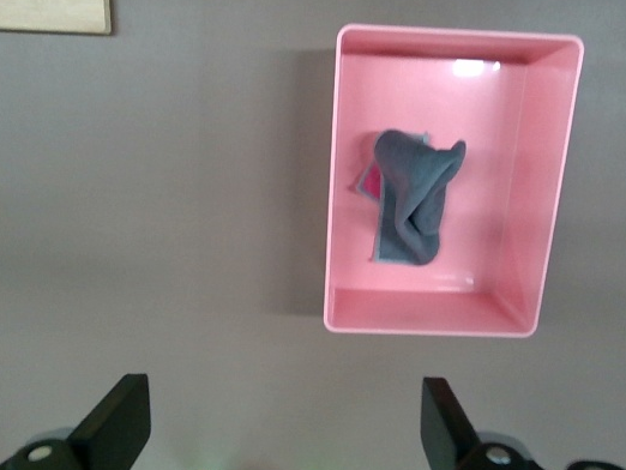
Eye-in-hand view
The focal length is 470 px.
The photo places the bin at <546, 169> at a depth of 0.502 m.
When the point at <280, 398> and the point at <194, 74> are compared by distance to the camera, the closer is the point at <194, 74>.
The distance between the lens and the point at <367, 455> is 0.688 m.
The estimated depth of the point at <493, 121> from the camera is 0.555 m.
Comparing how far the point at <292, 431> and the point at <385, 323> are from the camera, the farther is the point at <292, 431>.
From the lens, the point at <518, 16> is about 0.520 m away.
